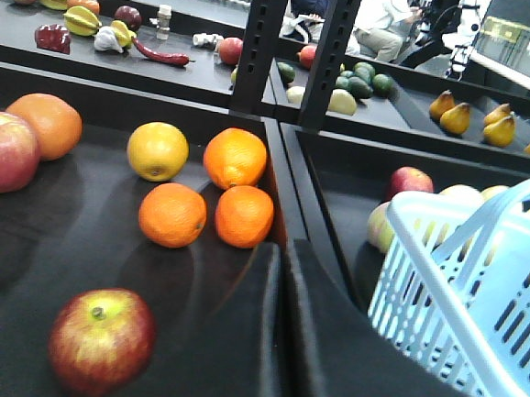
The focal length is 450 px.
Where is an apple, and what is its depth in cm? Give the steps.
Position in the image: (102, 337)
Opposite edges: (74, 297), (127, 379)
Apparent size = sqrt((127 - 74)^2 + (379 - 297)^2) = 98 px
Actual size: about 7.2 cm
Distance from the camera = focal length * actual size / apparent size = 450 * 7.2 / 98 = 33.1 cm
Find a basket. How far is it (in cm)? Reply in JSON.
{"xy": [431, 234], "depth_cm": 49.3}
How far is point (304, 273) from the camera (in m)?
0.100
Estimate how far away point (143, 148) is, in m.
0.618
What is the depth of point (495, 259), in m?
0.511
